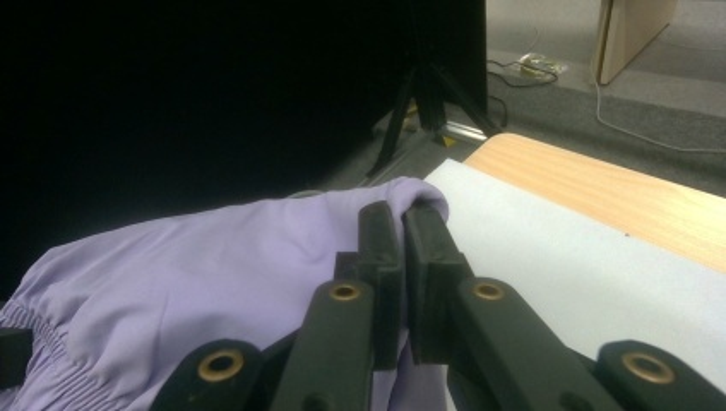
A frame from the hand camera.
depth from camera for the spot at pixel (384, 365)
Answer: About 7.5 cm.
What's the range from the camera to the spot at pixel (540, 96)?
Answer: About 155.7 cm.
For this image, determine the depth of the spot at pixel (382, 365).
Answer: About 7.5 cm.
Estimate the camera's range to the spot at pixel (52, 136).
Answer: About 76.4 cm.
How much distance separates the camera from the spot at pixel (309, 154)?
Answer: About 130.1 cm.
